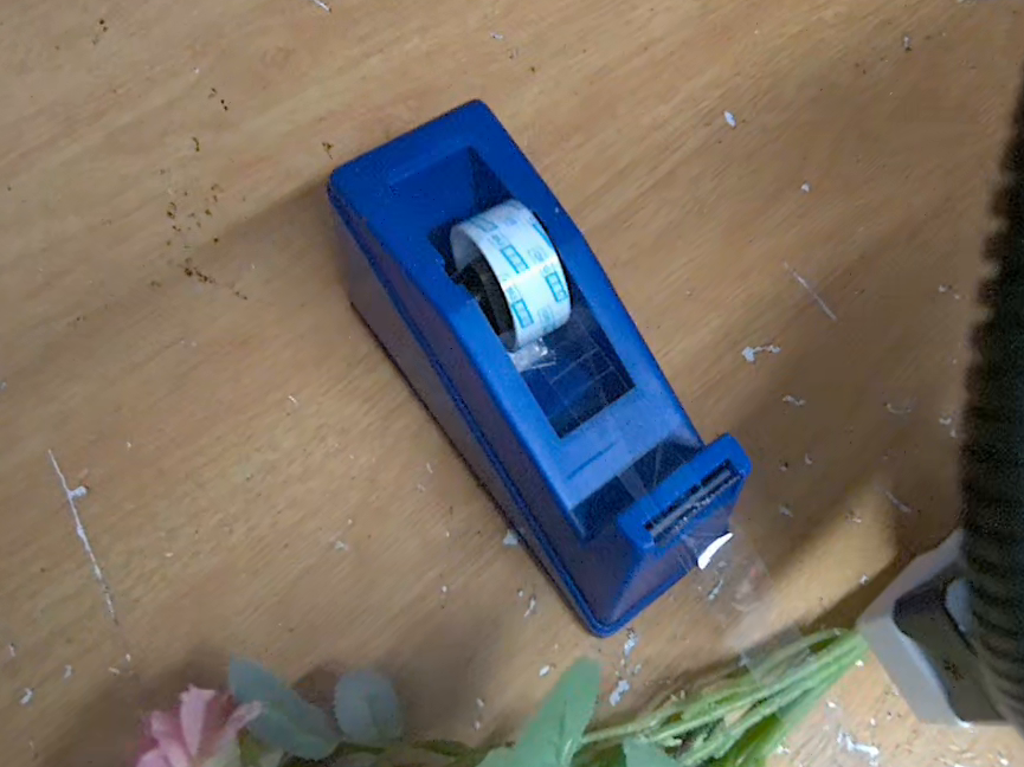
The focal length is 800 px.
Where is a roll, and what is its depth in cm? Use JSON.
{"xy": [513, 268], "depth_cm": 22.6}
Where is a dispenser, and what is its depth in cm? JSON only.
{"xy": [525, 371], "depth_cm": 23.8}
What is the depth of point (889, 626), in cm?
18.0
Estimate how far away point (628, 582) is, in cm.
23.0
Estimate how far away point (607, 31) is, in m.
0.36
